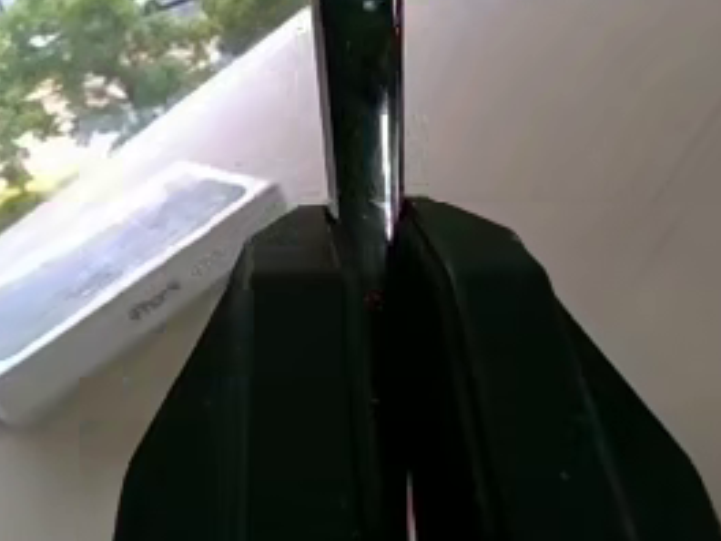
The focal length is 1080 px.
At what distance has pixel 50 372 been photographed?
473 millimetres

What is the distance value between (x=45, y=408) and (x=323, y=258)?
0.412 meters

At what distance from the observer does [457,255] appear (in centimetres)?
8.1

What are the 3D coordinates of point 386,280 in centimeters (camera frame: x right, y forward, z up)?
(0.2, 9.5, -0.1)

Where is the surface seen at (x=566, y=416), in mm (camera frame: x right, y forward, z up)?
(13, 69, -9)

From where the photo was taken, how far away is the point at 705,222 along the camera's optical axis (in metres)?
0.428

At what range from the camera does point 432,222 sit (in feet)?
0.292

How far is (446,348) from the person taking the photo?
0.075 metres

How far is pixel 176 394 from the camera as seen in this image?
7.4cm

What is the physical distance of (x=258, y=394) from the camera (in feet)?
0.228

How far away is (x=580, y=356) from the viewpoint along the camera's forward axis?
0.073 meters

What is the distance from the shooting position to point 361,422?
7.0 centimetres

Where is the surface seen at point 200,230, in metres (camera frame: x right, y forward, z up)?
(-0.075, 0.506, 0.019)
